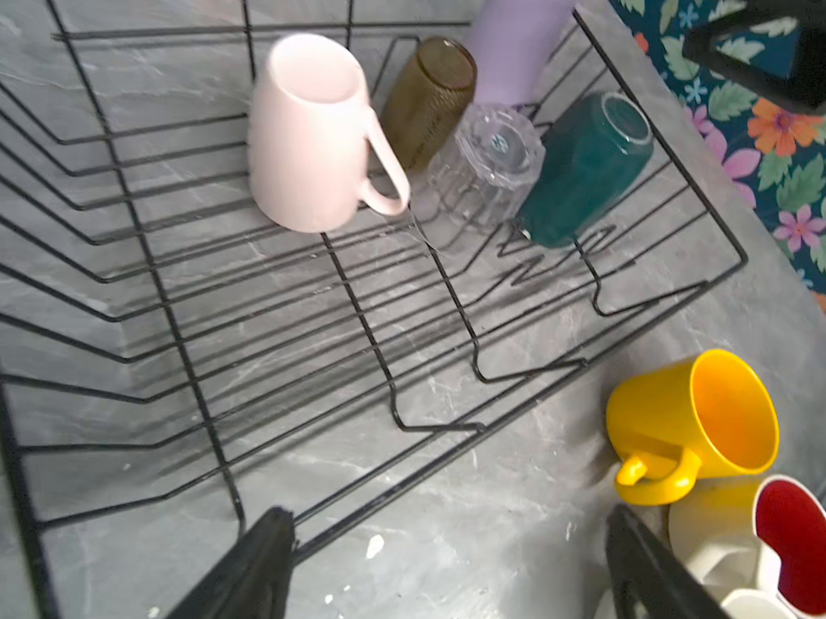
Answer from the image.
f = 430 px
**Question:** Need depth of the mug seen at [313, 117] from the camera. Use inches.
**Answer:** 9.3 inches

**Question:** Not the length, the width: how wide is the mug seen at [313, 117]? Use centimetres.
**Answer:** 8.1 centimetres

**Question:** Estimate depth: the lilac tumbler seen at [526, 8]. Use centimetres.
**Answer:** 32.2 centimetres

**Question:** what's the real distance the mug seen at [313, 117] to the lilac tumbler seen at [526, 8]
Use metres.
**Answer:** 0.192 metres

